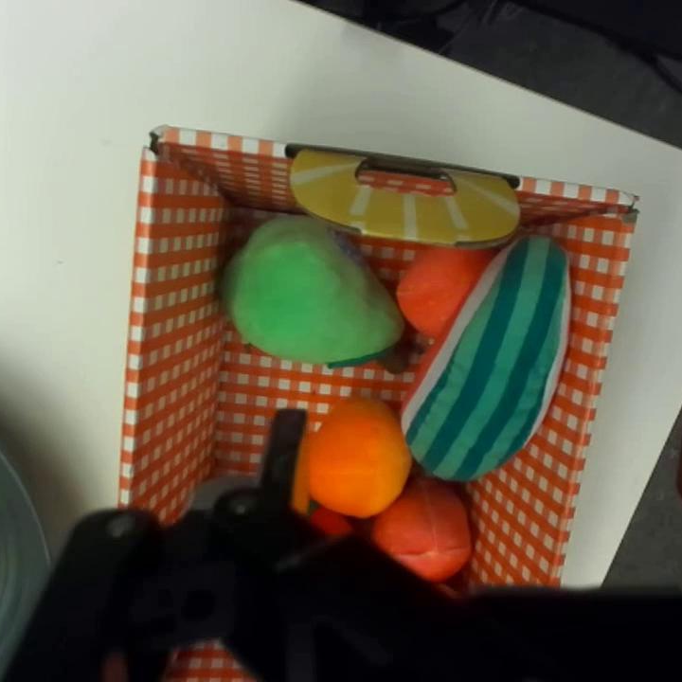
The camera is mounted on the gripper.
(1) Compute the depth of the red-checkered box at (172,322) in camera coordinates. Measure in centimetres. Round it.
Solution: 28 centimetres
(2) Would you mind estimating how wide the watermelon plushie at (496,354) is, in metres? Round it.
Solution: 0.05 metres
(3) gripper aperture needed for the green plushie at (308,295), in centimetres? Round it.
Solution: 6 centimetres
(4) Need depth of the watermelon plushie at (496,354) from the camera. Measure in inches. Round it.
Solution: 11 inches
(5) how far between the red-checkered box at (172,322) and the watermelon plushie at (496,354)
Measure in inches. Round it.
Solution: 5 inches
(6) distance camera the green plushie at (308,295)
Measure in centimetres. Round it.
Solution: 29 centimetres
